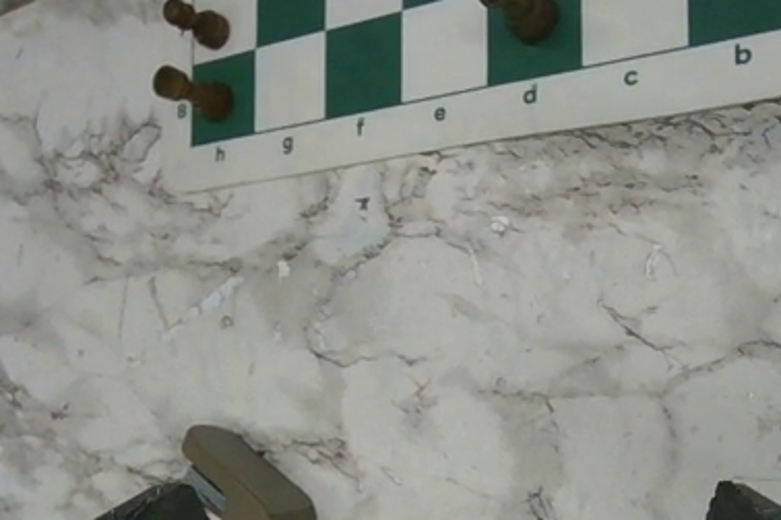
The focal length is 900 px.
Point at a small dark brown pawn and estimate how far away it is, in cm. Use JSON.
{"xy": [207, 93], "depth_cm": 37.6}
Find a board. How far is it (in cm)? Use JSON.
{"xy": [720, 15], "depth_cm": 28.7}
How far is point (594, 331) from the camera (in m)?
0.307
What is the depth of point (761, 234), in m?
0.281
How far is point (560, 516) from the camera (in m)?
0.312
